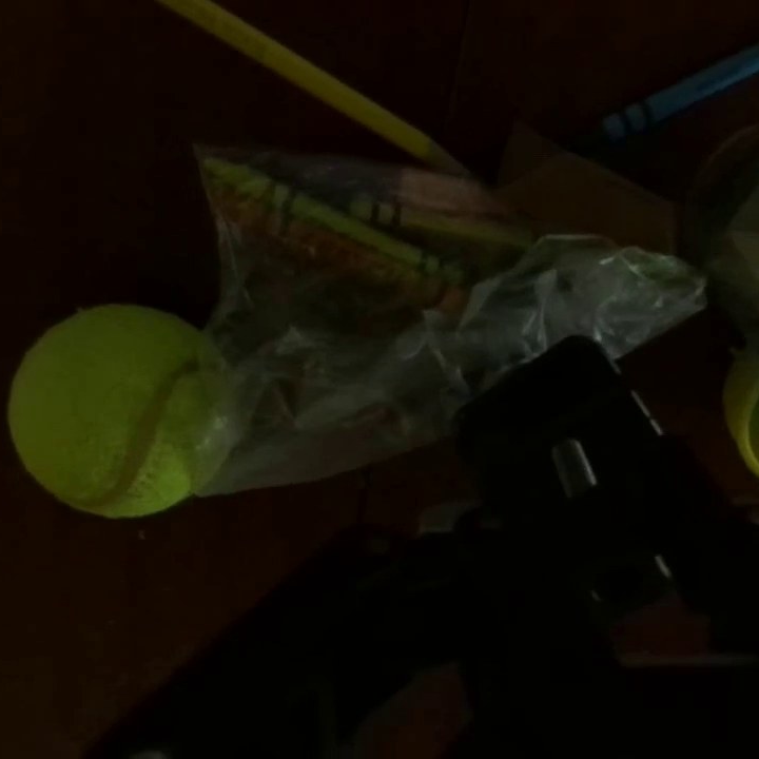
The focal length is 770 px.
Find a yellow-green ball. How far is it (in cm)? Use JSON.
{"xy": [103, 412], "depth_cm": 20.9}
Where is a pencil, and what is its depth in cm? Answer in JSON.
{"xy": [292, 74], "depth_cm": 22.7}
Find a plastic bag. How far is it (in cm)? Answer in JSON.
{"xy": [315, 389], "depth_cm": 21.1}
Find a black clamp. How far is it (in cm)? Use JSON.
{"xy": [571, 422], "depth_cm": 18.8}
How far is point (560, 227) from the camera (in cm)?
23.2
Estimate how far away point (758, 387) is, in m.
0.254
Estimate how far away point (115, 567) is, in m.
0.306
